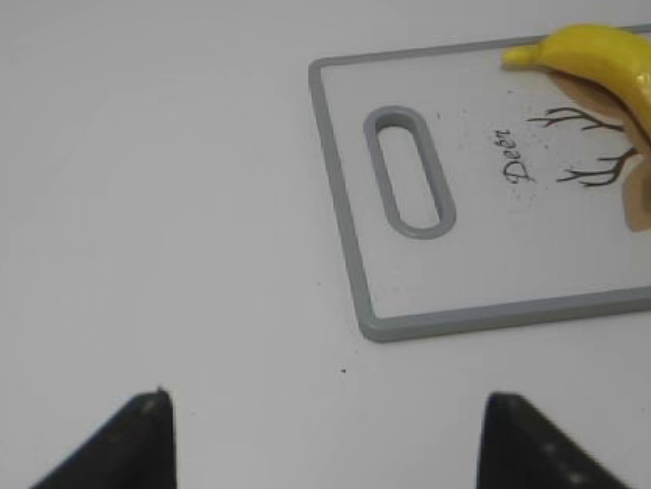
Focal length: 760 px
From the lens, the point at [647, 81] is about 46.3 cm away.
Ranking the point at [186, 273] and the point at [446, 458] by depth, the farther comes out as the point at [186, 273].
The camera's distance to the point at [555, 140] comes out to 47.5 cm.
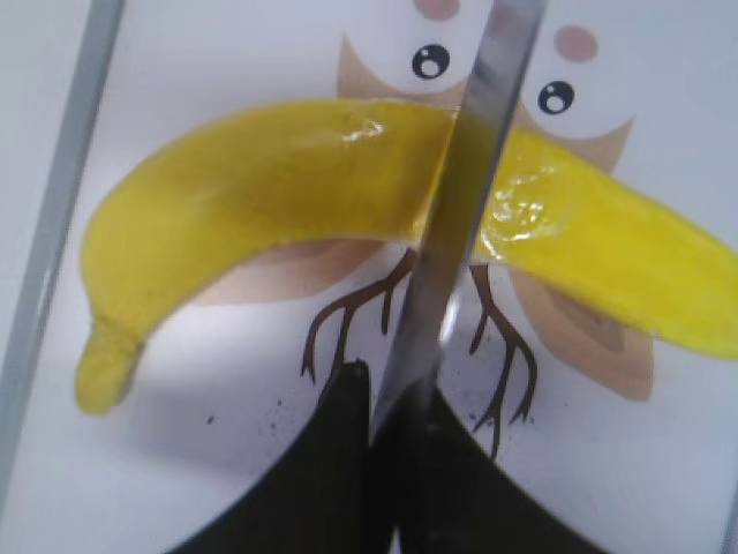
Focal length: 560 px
From the lens, the point at [517, 328] is about 16.7 cm away.
Ranking the point at [89, 289] and the point at [208, 365] by depth, the farther comes out as the point at [208, 365].
The camera's distance to the point at [528, 271] comes out to 14.5 cm.
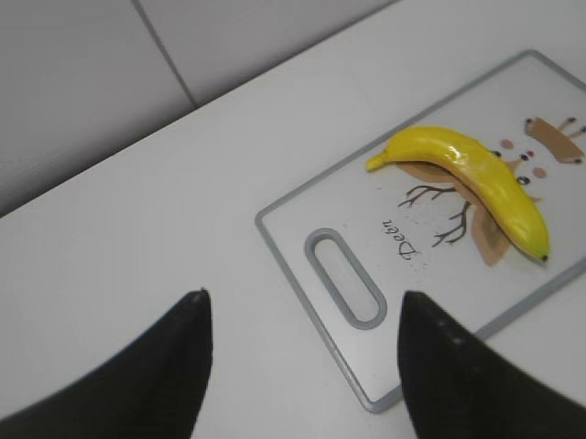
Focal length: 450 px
From the lens, the point at [368, 100] is about 53.1 cm away.
Ranking the point at [420, 398] and the point at [156, 215] by depth, the farther comes out as the point at [156, 215].
The camera's distance to the point at [416, 288] comes out to 40.9 cm.
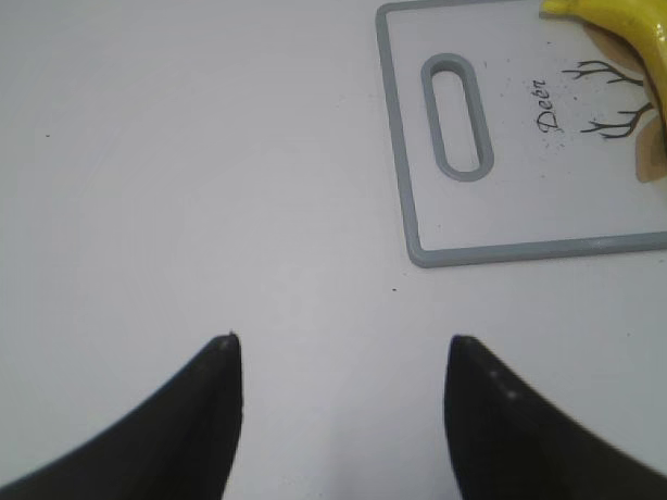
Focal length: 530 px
From the lens, the point at [84, 333] is about 34.4 cm away.
Ranking the point at [50, 489] and the point at [372, 305] by depth, the farther comes out as the point at [372, 305].
The camera's distance to the point at [462, 142] comes out to 38.1 cm.
